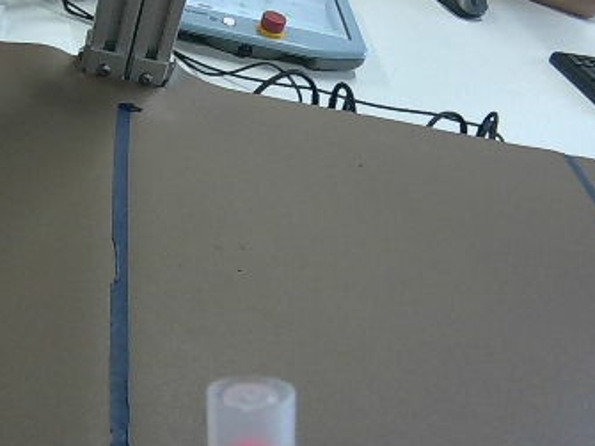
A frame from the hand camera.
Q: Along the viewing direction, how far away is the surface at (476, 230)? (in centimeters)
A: 62.3
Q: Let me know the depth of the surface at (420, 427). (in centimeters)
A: 45.8
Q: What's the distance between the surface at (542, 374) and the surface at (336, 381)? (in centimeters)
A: 13.9
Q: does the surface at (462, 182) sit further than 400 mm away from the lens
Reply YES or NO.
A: YES
